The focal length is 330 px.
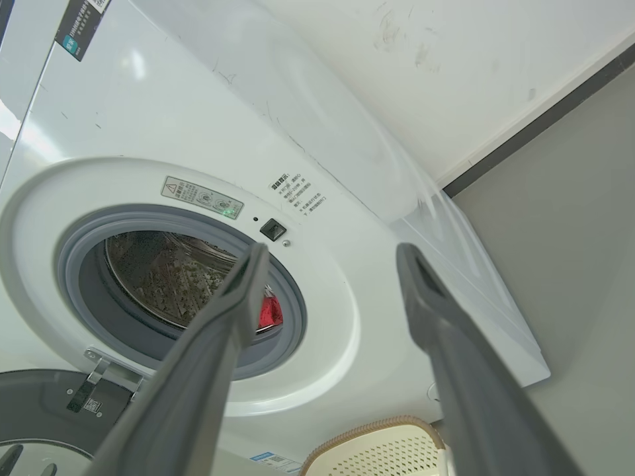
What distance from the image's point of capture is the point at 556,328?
0.53 meters

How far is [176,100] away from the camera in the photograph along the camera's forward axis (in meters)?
0.27

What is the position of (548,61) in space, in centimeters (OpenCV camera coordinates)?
(54.1, -41.6, 73.0)

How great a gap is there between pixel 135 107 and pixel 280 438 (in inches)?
24.59

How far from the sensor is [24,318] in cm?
47.5

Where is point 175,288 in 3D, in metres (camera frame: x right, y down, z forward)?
(-0.326, 0.115, 0.759)

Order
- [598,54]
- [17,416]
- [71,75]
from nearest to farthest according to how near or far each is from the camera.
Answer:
[71,75], [17,416], [598,54]

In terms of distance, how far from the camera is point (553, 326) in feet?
1.76

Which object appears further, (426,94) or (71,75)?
(426,94)

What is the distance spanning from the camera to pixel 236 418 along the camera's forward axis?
1.950 ft

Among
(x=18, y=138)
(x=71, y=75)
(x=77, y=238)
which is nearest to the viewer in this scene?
(x=71, y=75)

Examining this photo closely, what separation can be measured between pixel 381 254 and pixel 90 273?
0.42 meters

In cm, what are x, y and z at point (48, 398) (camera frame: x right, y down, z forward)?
(-40.0, 24.0, 48.2)

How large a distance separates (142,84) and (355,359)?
409mm

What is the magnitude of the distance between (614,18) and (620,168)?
36.8 centimetres

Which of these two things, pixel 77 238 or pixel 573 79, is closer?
pixel 77 238

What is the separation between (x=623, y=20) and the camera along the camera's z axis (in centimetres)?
66.5

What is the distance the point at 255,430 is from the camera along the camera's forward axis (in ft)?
2.05

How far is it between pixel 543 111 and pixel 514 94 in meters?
0.09

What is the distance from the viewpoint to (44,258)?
0.42 meters

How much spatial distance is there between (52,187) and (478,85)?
0.86 metres

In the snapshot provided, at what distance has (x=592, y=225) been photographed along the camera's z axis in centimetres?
58.5

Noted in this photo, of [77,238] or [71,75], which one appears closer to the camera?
[71,75]
